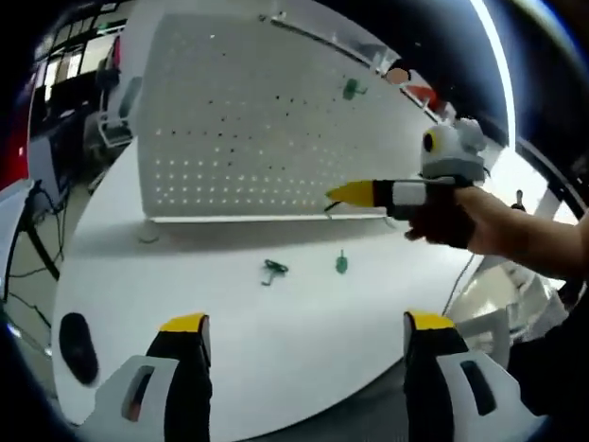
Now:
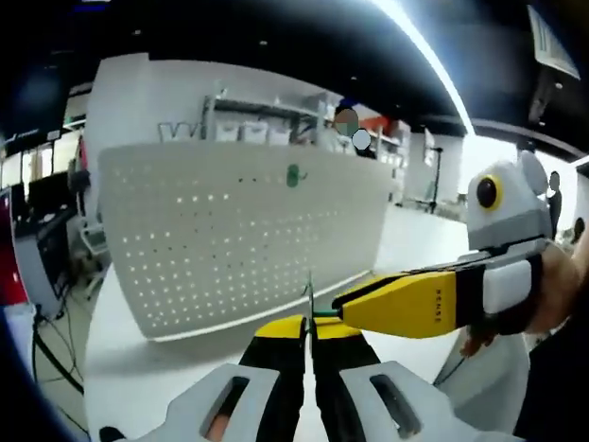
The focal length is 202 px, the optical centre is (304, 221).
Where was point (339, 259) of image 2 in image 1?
hidden
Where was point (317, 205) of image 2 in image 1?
[359, 127]
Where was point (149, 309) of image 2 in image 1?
[158, 183]
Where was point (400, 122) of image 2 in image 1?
[448, 104]
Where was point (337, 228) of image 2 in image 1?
[369, 157]
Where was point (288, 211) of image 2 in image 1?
[332, 120]
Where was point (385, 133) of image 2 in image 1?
[430, 107]
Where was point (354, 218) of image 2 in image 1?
[387, 155]
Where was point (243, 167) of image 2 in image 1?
[304, 63]
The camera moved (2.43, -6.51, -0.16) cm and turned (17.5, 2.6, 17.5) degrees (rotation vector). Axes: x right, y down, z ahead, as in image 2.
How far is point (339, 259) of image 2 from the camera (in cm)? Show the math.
In image 1: hidden, so can't triangulate
Depth by eye ≈ 53.8 cm
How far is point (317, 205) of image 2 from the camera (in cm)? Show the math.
In image 1: (359, 127)
Lens distortion: too large to triangulate
Depth by eye ≈ 43.4 cm
